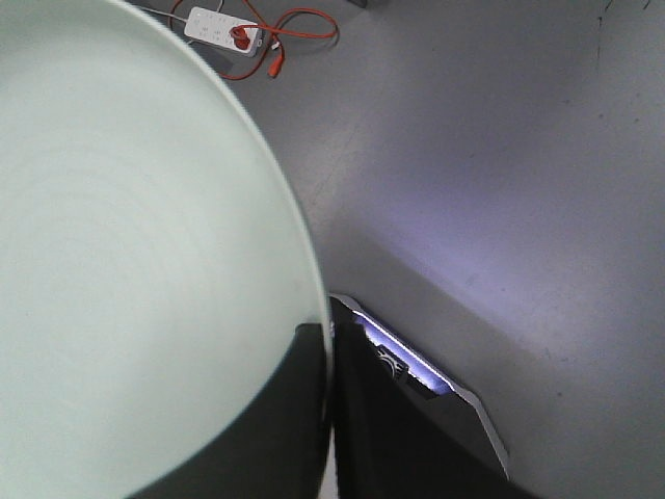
[request] Find a plate. Give the pixel, then the depth in cm.
[reply] (136, 239), 14.4 cm
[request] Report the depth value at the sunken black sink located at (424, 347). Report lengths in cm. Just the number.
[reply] sunken black sink not found
[request] Depth to the point at (157, 75), please. Report lengths in cm. Just the number.
[reply] 13.5
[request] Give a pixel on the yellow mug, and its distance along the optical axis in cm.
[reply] can't see any yellow mug
[request] Camera distance of the point at (380, 299)? Report lengths in cm. Just the number.
[reply] 111.9
[request] Is a white power strip visible?
[reply] yes
